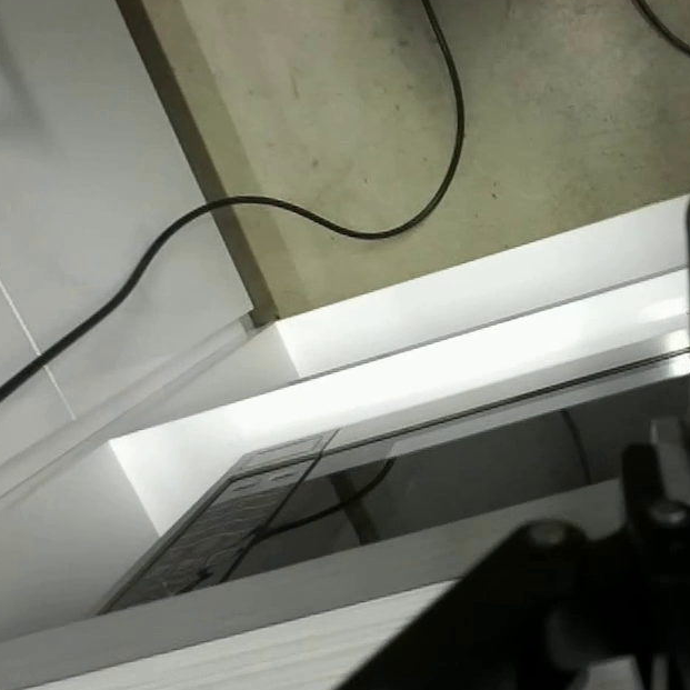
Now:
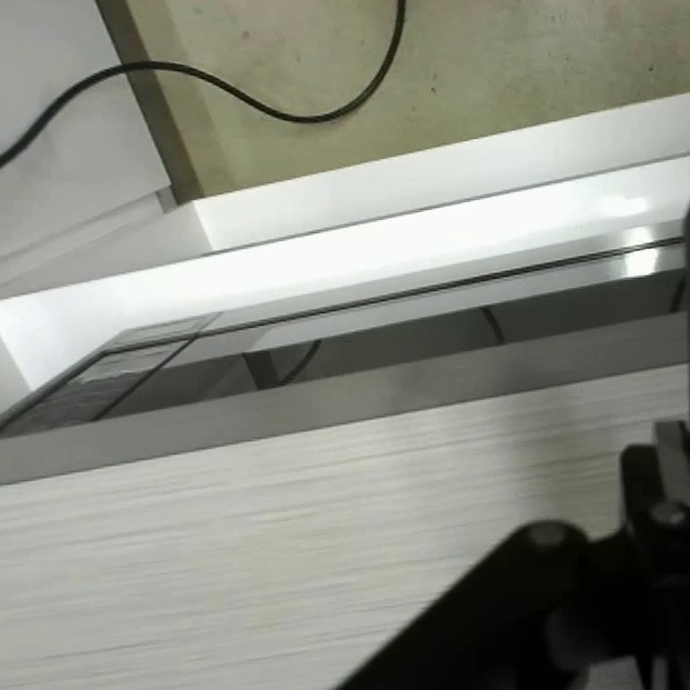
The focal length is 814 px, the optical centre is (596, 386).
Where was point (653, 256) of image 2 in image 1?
out of view
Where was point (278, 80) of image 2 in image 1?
[347, 202]
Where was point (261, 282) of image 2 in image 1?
[372, 397]
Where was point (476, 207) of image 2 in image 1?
[576, 307]
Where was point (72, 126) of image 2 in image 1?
[168, 263]
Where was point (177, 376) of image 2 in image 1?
[315, 497]
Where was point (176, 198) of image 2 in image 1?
[254, 322]
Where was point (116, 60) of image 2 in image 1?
[201, 200]
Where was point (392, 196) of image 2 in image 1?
[464, 300]
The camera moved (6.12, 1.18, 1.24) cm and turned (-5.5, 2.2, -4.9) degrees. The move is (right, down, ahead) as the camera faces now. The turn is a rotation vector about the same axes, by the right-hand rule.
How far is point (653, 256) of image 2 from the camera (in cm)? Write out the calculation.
Match in image 1: out of view, so can't triangulate
Estimated depth ≈ 56.9 cm
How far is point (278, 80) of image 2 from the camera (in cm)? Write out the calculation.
Match in image 1: (347, 202)
Lens distortion: small
Corrected for the turn = (347, 202) rotated by (5.5, -2.2, 4.9) degrees = (326, 92)
Parallax in x = 326 − 278 = 48 px
Pixels from centre = 326 − 596 = -270 px
Depth = (focal length × move right − pixels from centre × move ahead) ÷ parallax = (814 × 6.12 − (-270) × 1.24) ÷ 48 = (4981.68 − (-334.8)) ÷ 48 = 5316.48 ÷ 48 = 110.8 cm
